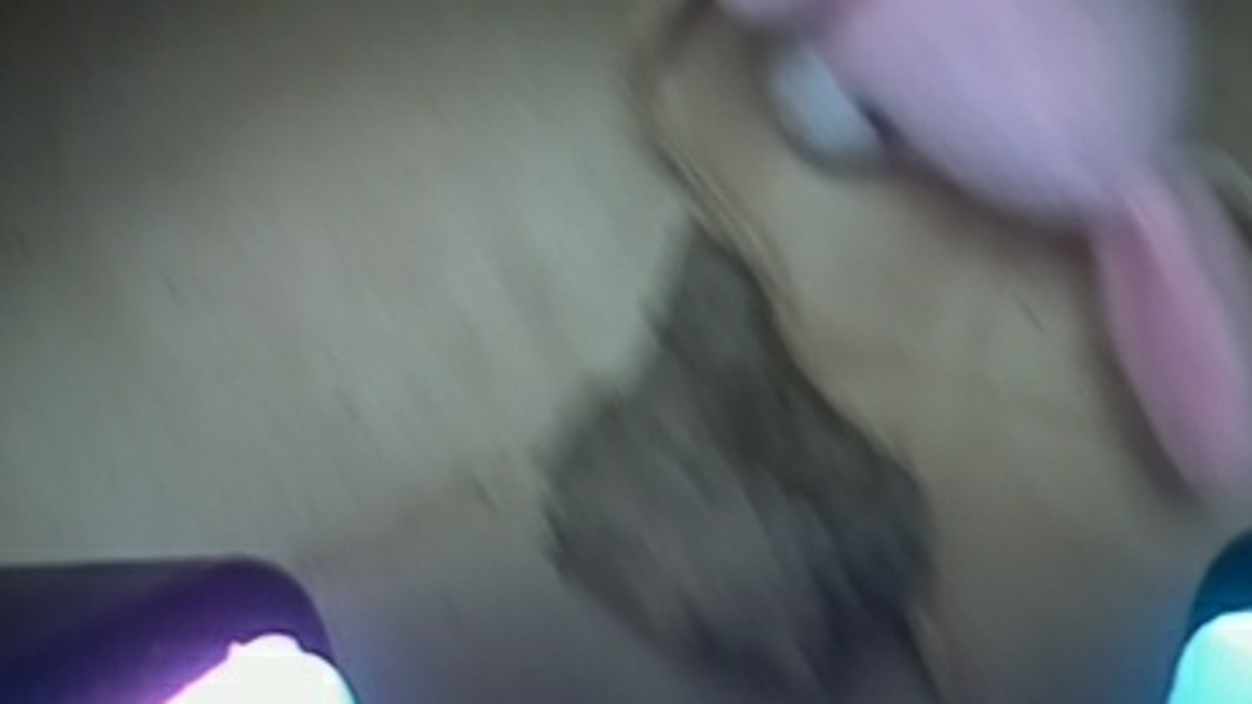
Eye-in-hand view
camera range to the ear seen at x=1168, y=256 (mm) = 105
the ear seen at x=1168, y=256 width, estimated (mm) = 12
